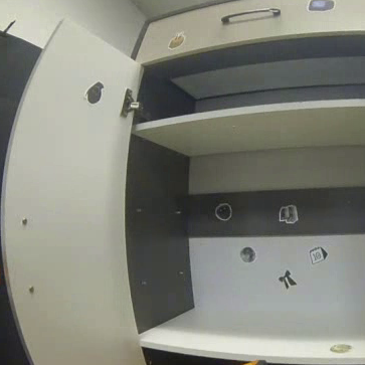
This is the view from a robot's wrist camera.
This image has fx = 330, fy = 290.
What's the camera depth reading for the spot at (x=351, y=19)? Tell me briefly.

Depth: 42.1 centimetres.

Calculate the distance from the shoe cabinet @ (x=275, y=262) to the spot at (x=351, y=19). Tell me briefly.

About 58.2 centimetres, straight-line.

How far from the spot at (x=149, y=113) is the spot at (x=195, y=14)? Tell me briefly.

Approximately 23.0 centimetres.

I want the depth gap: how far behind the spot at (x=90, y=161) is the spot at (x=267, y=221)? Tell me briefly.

That's about 15.0 centimetres.

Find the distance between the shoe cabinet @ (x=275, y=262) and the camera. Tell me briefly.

67.9 centimetres from the camera.

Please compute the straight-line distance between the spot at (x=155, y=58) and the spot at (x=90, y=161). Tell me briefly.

About 22.5 centimetres.

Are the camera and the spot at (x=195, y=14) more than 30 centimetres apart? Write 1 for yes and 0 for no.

1

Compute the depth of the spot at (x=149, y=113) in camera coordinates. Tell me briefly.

Maybe 63.2 centimetres.

